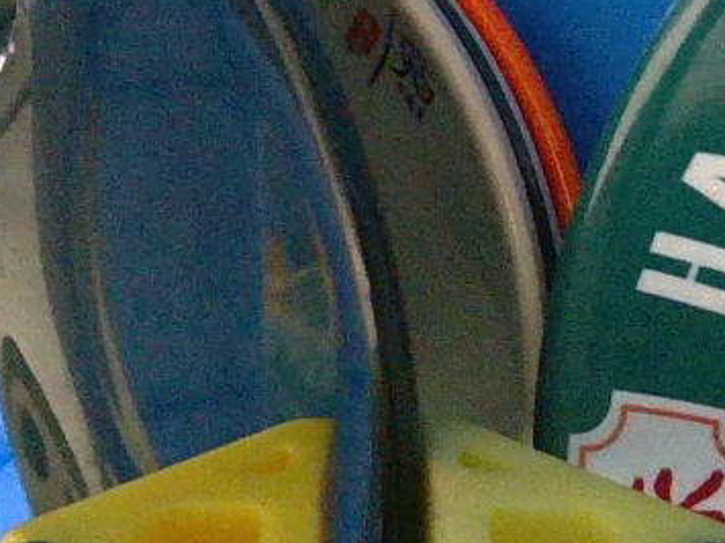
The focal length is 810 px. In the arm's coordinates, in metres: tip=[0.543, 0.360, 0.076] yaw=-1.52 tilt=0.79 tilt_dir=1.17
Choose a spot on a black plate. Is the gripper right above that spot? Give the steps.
Black plate: at (166, 256)
Where the gripper would land: (464, 409)
Offset right in the picture ≈ -0.068 m
Offset up in the picture ≈ 0.009 m
Picture right, in the arm's axes = (cos(yaw), sin(yaw)) = (cos(-1.52), sin(-1.52)) = (0.051, -0.999)
Picture up, in the arm's axes = (-sin(yaw), cos(yaw)) = (0.999, 0.051)
Move = offset right × picture right + offset up × picture up = -0.068 × (0.051, -0.999) + 0.009 × (0.999, 0.051) = (0.006, 0.068) m
Goal = tip + move = (0.543, 0.360) + (0.006, 0.068) = (0.549, 0.428) m
Length of the move = √(0.006² + 0.068²) = 0.068 m
Lined up (within 0.02 m)? 0.068 ≥ 0.02, so no
